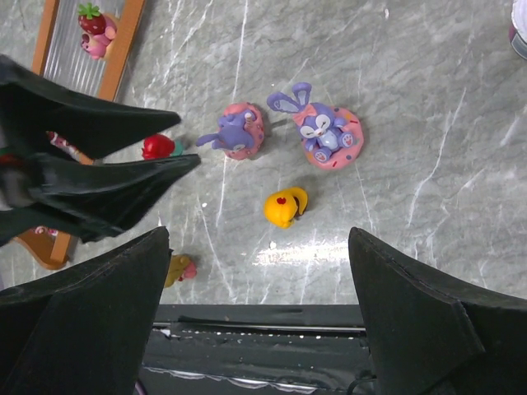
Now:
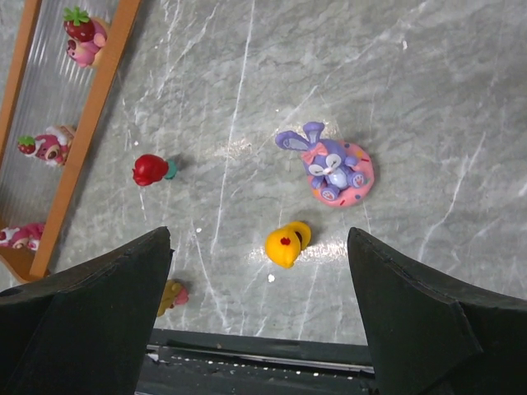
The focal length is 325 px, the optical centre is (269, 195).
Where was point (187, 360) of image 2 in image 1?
[197, 332]
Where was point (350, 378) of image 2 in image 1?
[351, 338]
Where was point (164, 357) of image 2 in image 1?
[175, 332]
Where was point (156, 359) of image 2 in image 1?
[168, 334]
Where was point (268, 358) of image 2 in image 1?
[273, 327]
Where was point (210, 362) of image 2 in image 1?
[218, 333]
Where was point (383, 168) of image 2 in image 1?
[372, 130]
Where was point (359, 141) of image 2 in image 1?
[349, 107]
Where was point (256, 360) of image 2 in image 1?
[262, 329]
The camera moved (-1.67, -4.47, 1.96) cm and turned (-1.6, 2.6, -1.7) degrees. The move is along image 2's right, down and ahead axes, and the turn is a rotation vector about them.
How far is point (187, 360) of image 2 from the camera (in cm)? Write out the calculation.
In image 1: (197, 332)
Lens distortion: small
With the camera's turn undone = (197, 332) rotated by (1.6, -2.6, 1.7) degrees = (178, 321)
Parallax in y = 321 − 360 = -39 px
Pixels from centre = 321 − 195 = 126 px
Depth = (focal length × move down − pixels from centre × move ahead) ÷ parallax = (325 × (-4.47) − 126 × 1.96) ÷ (-39) = (-1452.75 − 246.96) ÷ (-39) = -1699.71 ÷ (-39) = 43.6 cm
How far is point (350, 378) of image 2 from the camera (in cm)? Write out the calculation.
In image 1: (351, 338)
Lens distortion: small
With the camera's turn undone = (351, 338) rotated by (1.6, -2.6, 1.7) degrees = (331, 328)
Parallax in y = 328 − 378 = -50 px
Pixels from centre = 328 − 195 = 133 px
Depth = (focal length × move down − pixels from centre × move ahead) ÷ parallax = (325 × (-4.47) − 133 × 1.96) ÷ (-50) = (-1452.75 − 260.68) ÷ (-50) = -1713.43 ÷ (-50) = 34.3 cm
